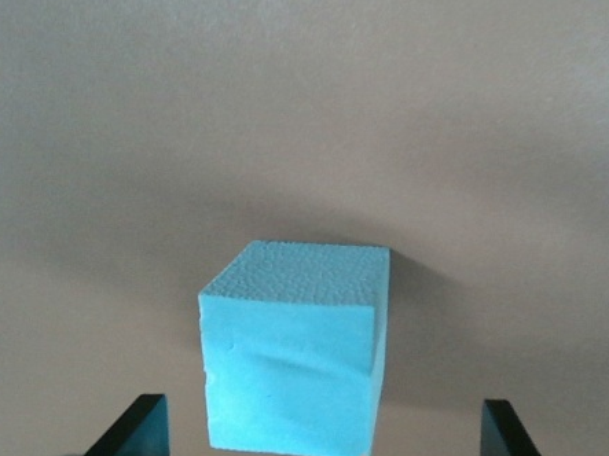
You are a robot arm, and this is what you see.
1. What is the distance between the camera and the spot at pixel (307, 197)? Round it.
22 centimetres, roughly.
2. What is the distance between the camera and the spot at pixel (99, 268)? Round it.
It's about 25 centimetres away.
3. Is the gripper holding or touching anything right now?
No, nothing.
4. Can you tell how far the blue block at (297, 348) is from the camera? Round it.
Somewhere near 18 centimetres.
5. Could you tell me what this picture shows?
A light blue block sits on a plain greyish-brown surface, with the dark tips of a gripper's two fingers showing at the bottom edge.
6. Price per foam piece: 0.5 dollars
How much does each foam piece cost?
Each foam piece costs 0.5 dollars.
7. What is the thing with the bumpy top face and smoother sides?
It is a light blue block that looks like foam.
